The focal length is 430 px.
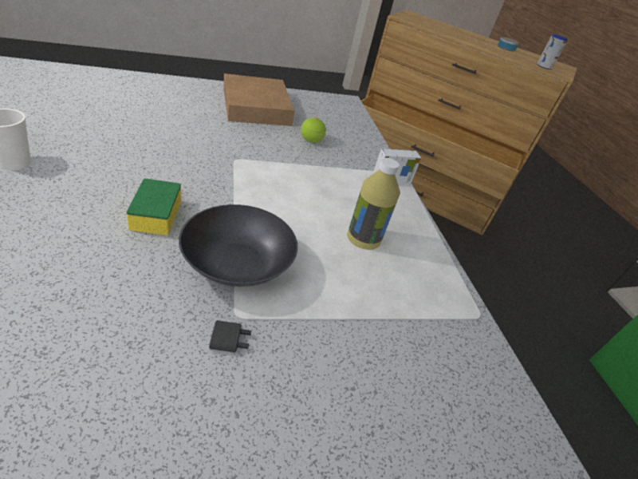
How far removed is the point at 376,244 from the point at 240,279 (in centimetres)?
26.4

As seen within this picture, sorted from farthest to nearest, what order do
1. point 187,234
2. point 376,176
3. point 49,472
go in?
1. point 376,176
2. point 187,234
3. point 49,472

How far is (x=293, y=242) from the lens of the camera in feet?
2.276

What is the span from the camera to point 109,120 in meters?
0.953

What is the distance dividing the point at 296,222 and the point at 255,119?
39.3cm

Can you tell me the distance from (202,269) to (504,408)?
18.84 inches

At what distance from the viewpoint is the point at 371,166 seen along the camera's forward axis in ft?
3.366

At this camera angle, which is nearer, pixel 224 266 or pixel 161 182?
pixel 224 266

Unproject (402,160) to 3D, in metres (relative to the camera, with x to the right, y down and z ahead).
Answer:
(0.183, -0.173, 0.936)

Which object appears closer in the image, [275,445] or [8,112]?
[275,445]

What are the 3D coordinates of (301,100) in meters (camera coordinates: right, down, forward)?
(-0.050, -0.405, 1.238)

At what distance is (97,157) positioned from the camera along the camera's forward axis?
84.0 cm

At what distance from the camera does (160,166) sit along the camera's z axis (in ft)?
2.818

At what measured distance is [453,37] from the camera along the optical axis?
1.887m

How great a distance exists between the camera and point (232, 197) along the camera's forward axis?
0.828 meters

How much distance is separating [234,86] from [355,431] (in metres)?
0.905

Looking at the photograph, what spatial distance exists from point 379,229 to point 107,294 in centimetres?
44.6

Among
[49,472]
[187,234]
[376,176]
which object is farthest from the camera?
[376,176]

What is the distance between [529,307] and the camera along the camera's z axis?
1.916 meters

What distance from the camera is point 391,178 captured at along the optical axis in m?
0.707

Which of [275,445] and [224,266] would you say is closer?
[275,445]

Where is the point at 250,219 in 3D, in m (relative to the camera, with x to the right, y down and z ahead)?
(-0.119, -0.035, 0.739)

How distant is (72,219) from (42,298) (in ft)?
0.556
